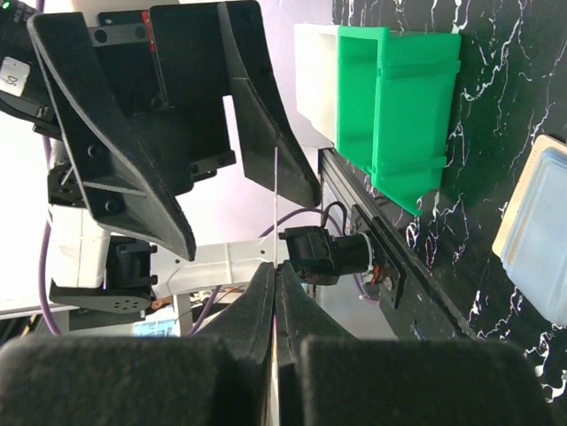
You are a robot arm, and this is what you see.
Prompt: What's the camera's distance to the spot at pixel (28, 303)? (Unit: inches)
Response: Depth: 34.4 inches.

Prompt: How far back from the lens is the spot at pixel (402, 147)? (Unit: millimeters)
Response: Around 366 millimeters.

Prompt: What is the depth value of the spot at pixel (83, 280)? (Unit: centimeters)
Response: Close to 44.9 centimeters.

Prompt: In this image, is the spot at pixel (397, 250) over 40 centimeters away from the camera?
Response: yes

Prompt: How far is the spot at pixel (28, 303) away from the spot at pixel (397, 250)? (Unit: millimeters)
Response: Somewhere around 836 millimeters.

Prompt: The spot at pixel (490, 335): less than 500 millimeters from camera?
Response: yes

